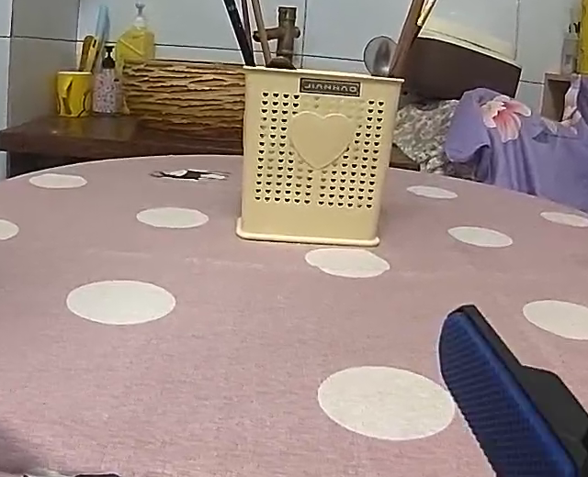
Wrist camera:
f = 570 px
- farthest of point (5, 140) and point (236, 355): Point (5, 140).
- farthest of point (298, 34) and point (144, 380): Point (298, 34).
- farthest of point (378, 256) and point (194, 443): Point (378, 256).
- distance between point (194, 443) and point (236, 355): 8.3 centimetres.
